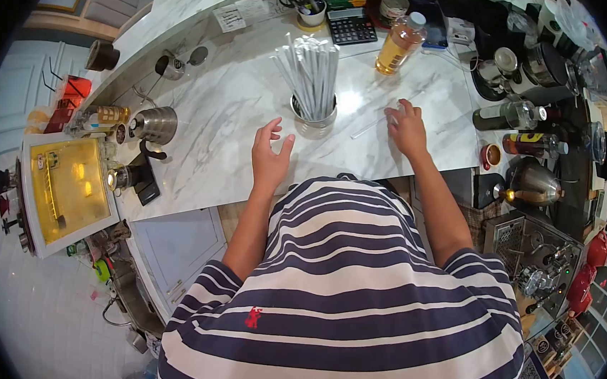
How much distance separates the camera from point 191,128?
626 mm

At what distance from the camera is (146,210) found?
706mm

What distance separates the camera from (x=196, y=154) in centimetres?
63.9

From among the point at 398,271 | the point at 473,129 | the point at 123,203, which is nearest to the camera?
the point at 398,271

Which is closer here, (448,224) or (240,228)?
(448,224)

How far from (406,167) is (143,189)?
90.6cm

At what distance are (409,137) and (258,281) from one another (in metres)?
0.43

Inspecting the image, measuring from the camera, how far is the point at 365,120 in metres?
0.56

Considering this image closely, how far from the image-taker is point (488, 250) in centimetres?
47.8

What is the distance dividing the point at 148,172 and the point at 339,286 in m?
0.77

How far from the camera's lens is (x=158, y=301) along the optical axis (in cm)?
81.5

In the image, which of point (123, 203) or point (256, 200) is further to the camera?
point (123, 203)

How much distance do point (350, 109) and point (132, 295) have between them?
1.54m

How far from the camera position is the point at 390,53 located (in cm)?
39.7

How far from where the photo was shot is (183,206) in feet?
2.23

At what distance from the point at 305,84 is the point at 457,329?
18.82 inches

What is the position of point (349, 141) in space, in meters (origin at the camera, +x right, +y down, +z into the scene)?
(0.121, -0.131, 0.573)

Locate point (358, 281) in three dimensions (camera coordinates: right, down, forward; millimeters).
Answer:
(56, 93, 203)

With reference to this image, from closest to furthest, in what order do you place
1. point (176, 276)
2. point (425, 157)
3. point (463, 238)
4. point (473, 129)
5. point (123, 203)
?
point (463, 238) → point (425, 157) → point (473, 129) → point (123, 203) → point (176, 276)

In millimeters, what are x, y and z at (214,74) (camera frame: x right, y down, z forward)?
(-281, -366, 586)

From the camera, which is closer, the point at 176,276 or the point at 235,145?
the point at 235,145

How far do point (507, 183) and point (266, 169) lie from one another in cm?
74.1

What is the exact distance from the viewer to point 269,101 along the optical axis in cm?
58.6
